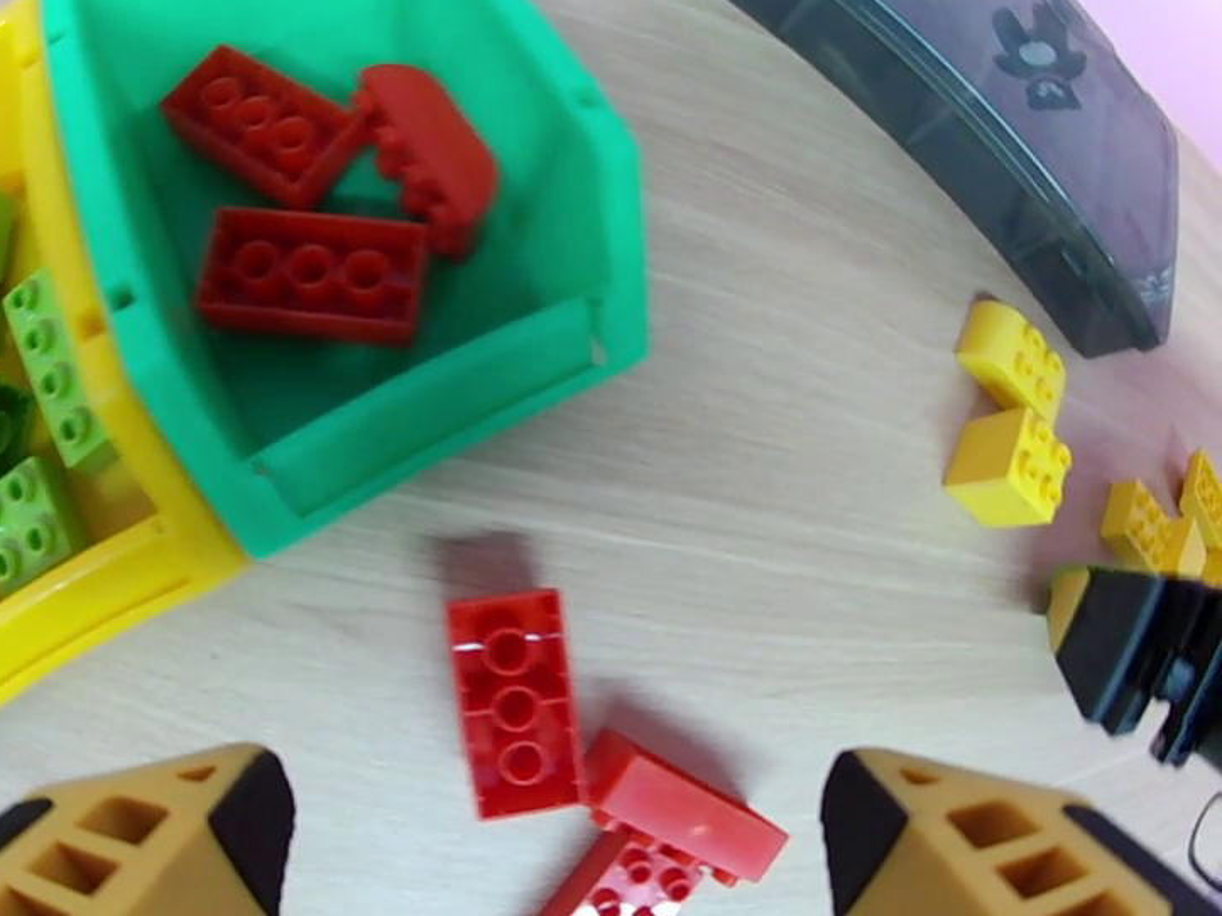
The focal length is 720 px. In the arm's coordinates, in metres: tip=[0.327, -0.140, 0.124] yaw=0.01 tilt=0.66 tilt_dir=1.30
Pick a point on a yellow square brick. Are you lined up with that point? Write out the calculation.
Yellow square brick: pixel (1008, 467)
Where the gripper would land if it went straight down: (480, 674)
Gap right in the image ≈ 0.182 m
Gap up in the image ≈ 0.059 m
Image right, in the arm's axes = (cos(yaw), sin(yaw)) = (cos(0.01), sin(0.01)) = (1.000, 0.010)
Image up, in the arm's axes = (-sin(yaw), cos(yaw)) = (-0.010, 1.000)
Move = gap right · image right + gap up · image up = 0.182 · (1.000, 0.010) + 0.059 · (-0.010, 1.000) = (0.181, 0.061) m
Target = tip + move = (0.327, -0.140) + (0.181, 0.061) = (0.508, -0.079) m
Length of the move = √(0.181² + 0.061²) = 0.191 m
Lined up (within 0.02 m)? 0.191 ≥ 0.02, so no
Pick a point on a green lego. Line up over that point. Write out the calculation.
Green lego: pixel (27, 523)
Where the gripper would land if it went straight down: (480, 674)
Gap right in the image ≈ -0.135 m
Gap up in the image ≈ 0.034 m
Image right, in the arm's axes = (cos(yaw), sin(yaw)) = (cos(0.01), sin(0.01)) = (1.000, 0.010)
Image up, in the arm's axes = (-sin(yaw), cos(yaw)) = (-0.010, 1.000)
Move = gap right · image right + gap up · image up = -0.135 · (1.000, 0.010) + 0.034 · (-0.010, 1.000) = (-0.135, 0.033) m
Target = tip + move = (0.327, -0.140) + (-0.135, 0.033) = (0.192, -0.107) m
Length of the move = √((-0.135)² + 0.033²) = 0.139 m
Lined up already (within 0.02 m)? 0.139 ≥ 0.02, so no
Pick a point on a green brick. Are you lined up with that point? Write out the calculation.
Green brick: pixel (31, 306)
Where the gripper would land if it went straight down: (480, 674)
Gap right in the image ≈ -0.144 m
Gap up in the image ≈ 0.099 m
Image right, in the arm's axes = (cos(yaw), sin(yaw)) = (cos(0.01), sin(0.01)) = (1.000, 0.010)
Image up, in the arm's axes = (-sin(yaw), cos(yaw)) = (-0.010, 1.000)
Move = gap right · image right + gap up · image up = -0.144 · (1.000, 0.010) + 0.099 · (-0.010, 1.000) = (-0.145, 0.098) m
Target = tip + move = (0.327, -0.140) + (-0.145, 0.098) = (0.182, -0.042) m
Length of the move = √((-0.145)² + 0.098²) = 0.175 m
Lined up (within 0.02 m)? 0.175 ≥ 0.02, so no
